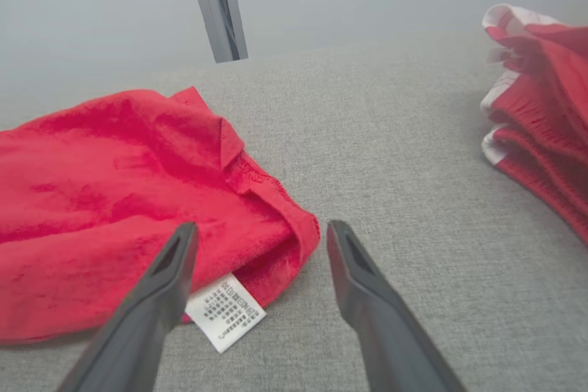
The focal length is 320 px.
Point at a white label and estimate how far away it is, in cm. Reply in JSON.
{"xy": [224, 311], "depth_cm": 13.8}
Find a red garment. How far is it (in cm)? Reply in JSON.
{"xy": [6, 225], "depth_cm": 15.8}
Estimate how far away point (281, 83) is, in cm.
28.6
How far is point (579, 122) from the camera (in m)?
0.129
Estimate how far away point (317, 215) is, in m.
0.172
